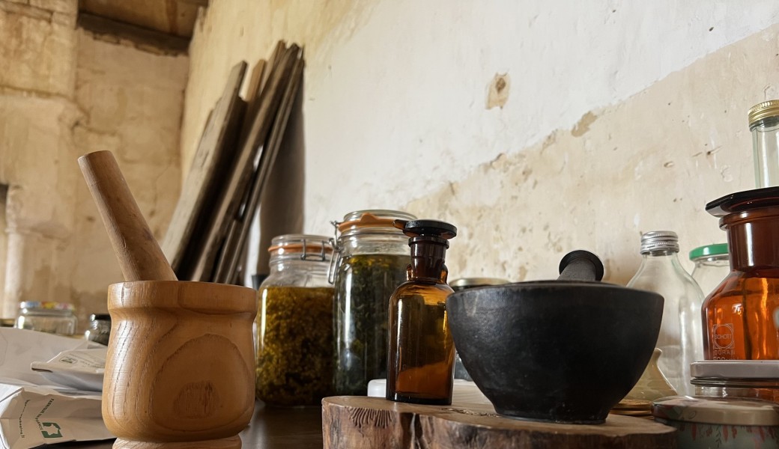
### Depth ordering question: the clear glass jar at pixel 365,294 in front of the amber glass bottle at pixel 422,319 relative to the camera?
No

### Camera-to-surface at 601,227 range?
913 millimeters

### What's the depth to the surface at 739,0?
791 millimeters

